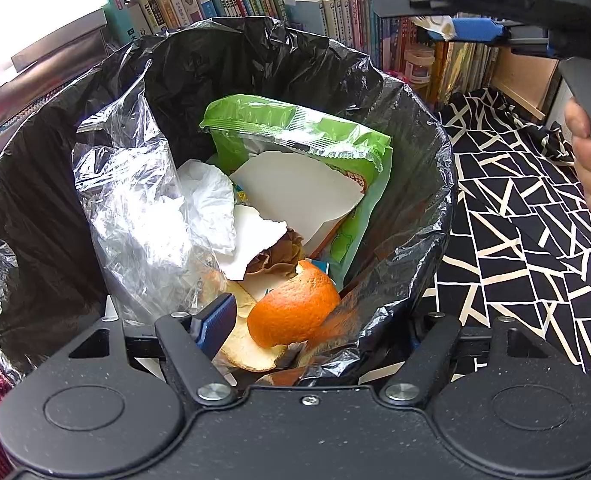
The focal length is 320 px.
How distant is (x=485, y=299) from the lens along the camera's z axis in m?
0.33

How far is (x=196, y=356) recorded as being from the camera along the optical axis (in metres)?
0.07

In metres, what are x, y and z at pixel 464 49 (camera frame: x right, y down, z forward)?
(0.312, -0.350, 0.484)

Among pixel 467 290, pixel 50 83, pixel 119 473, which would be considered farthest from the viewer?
pixel 467 290

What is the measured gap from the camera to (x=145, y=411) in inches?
2.15

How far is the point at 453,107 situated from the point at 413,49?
5.62 inches

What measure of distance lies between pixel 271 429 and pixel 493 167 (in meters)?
0.58

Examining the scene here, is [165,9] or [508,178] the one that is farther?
[508,178]

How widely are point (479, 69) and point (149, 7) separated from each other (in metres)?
0.60

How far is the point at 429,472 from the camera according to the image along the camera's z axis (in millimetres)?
41

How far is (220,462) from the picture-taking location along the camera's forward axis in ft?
0.15

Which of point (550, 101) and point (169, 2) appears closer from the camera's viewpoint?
point (169, 2)

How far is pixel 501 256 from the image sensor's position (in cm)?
36.9

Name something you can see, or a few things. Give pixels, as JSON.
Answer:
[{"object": "black-lined bin", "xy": [415, 132]}]

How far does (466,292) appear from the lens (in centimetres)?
32.9

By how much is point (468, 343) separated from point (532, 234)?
43.1 centimetres

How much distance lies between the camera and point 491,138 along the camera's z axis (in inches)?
21.43

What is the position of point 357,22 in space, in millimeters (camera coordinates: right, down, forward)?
(86, -305, 388)
